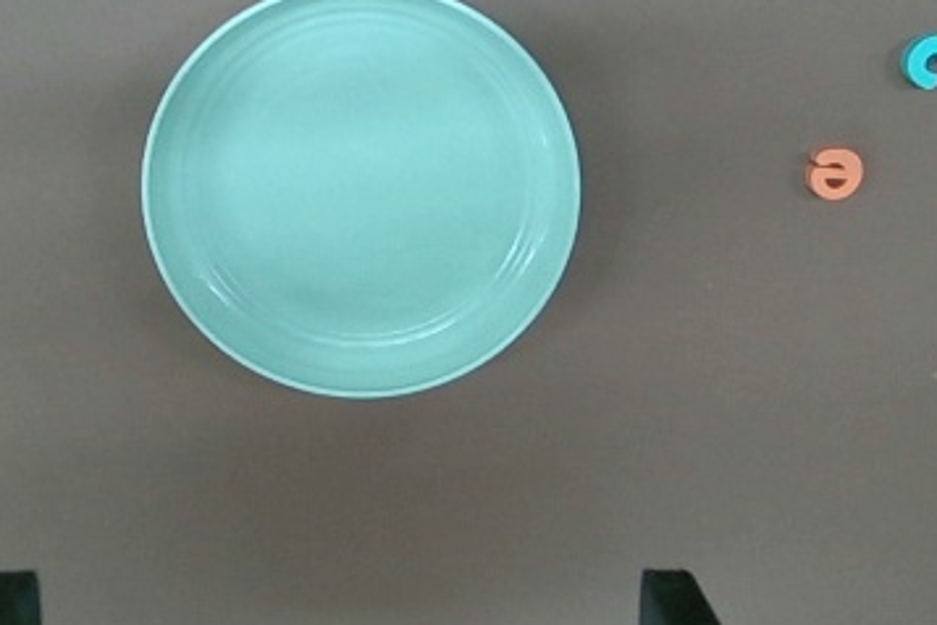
(1) Using the camera on my hand, how far up or down is the green plate at pixel [363, 187] from where I point? No need to be exact. Reply in plain English.
Solution: Around 44 millimeters up, I think.
(2) how far forward along the gripper's pointing direction is the green plate at pixel [363, 187] relative to the finger tips
No need to be exact. Reply in plain English.
Solution: Close to 322 millimeters.
